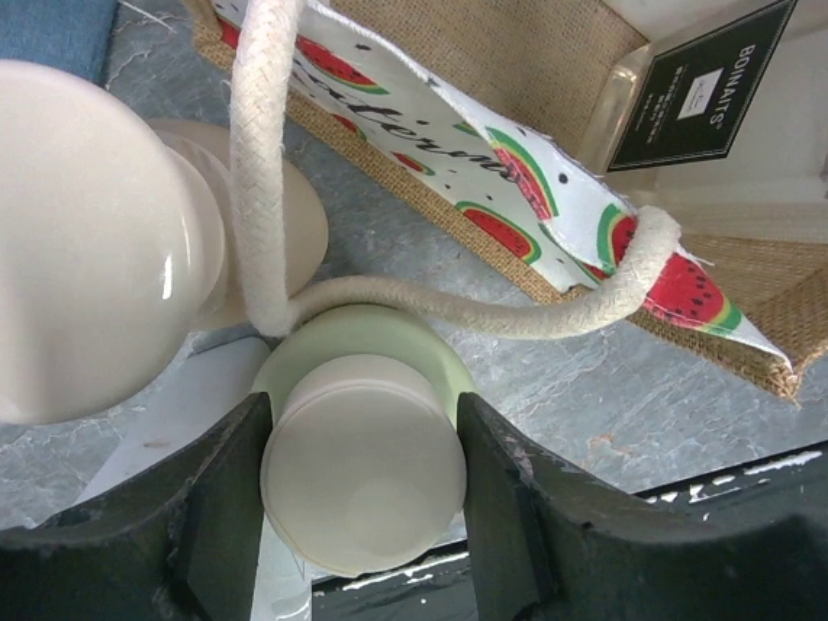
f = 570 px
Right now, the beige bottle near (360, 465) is 2.8cm from the gripper tips.
